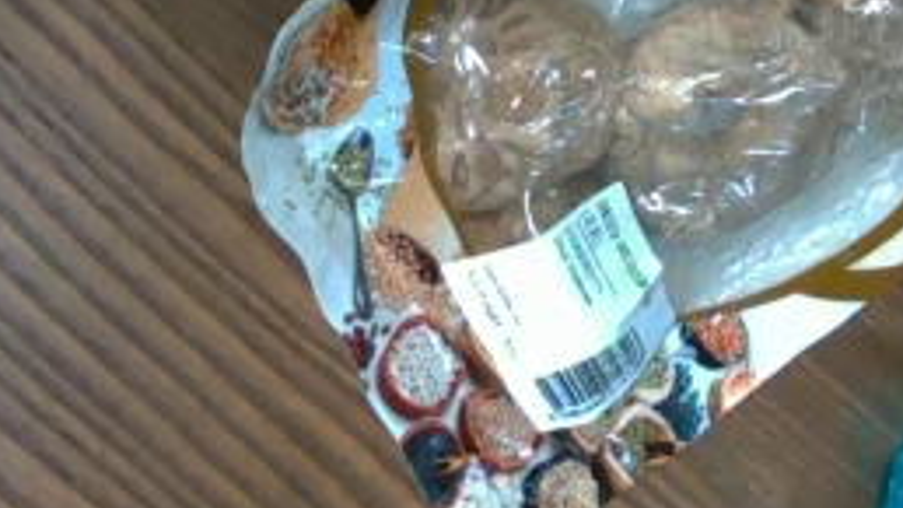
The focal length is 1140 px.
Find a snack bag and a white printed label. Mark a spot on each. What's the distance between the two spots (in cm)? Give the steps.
Snack bag: pixel (691, 64), depth ≈ 20.9 cm
White printed label: pixel (561, 296), depth ≈ 21.6 cm
Offset in the image plane ≈ 4.9 cm
Depth offset = 21.6 - 20.9 = 0.7 cm
Distance = √(offset in the image plane² + depth offset²) = √(4.9² + 0.7²) = 4.9 cm
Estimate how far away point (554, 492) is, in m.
0.245
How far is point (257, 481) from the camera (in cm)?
23.9
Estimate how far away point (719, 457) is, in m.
0.258
